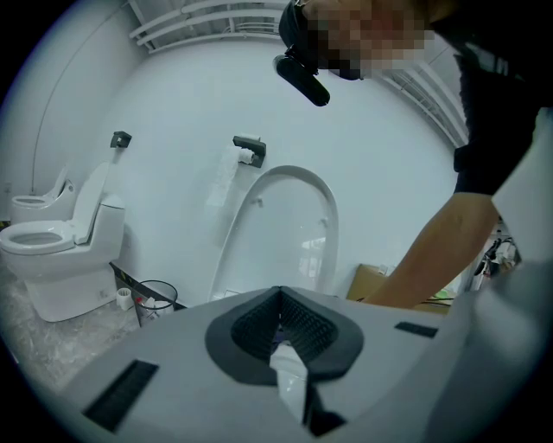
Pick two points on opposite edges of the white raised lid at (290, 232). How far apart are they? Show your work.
Real size: about 38.2 cm
Edges: (228, 232), (338, 232)
Size in pixels = 338 - 228 = 110 px
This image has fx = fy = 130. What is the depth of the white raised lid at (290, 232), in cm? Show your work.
Distance from the camera = focal length * real size / size in pixels = 130 * 38.2 / 110 = 45.1 cm
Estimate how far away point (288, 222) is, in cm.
45.6
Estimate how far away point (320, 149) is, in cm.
67.7
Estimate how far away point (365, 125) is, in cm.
70.2
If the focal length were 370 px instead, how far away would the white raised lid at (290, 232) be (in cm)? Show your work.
Distance from the camera = focal length * real size / size in pixels = 370 * 38.2 / 110 = 128.5 cm
